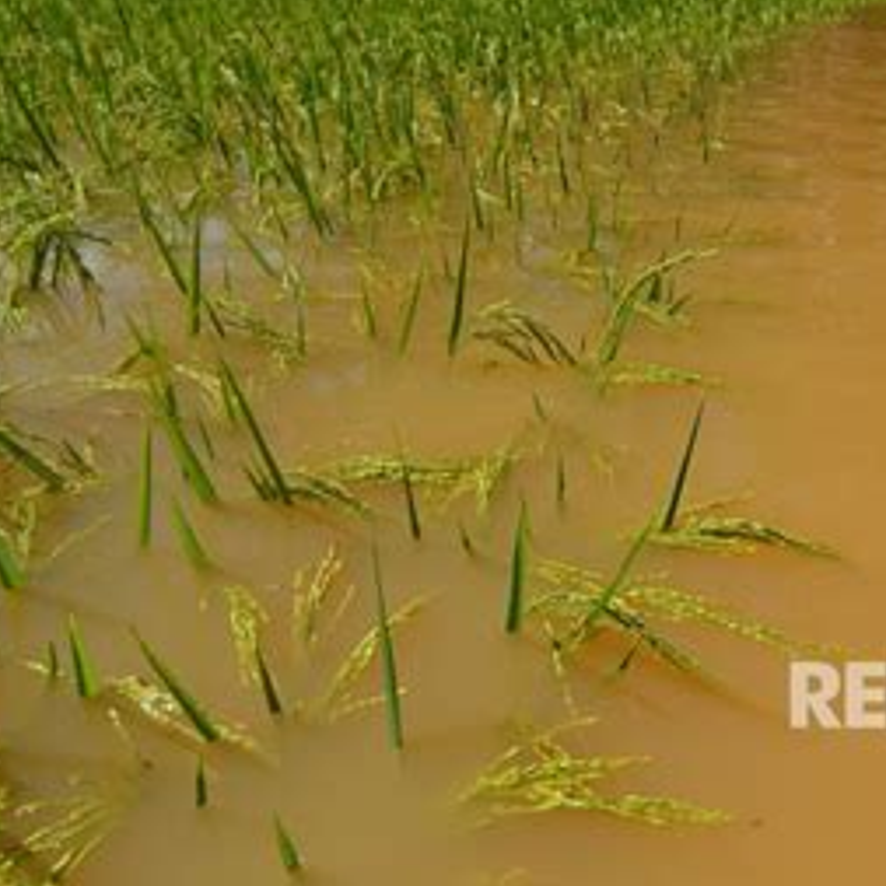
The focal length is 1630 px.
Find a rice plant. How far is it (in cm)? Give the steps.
Position in the image: (572, 786)
Edges: (481, 772), (730, 817)
Size in pixels = √((730 − 481)² + (817 − 772)²) = 253 px
Physical size ≈ 24.3 cm
Depth = focal length × physical size / size in pixels = 1630 × 24.3 / 253 = 156.6 cm
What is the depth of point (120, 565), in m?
1.86
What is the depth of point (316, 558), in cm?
191.0
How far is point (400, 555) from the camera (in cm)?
193.6
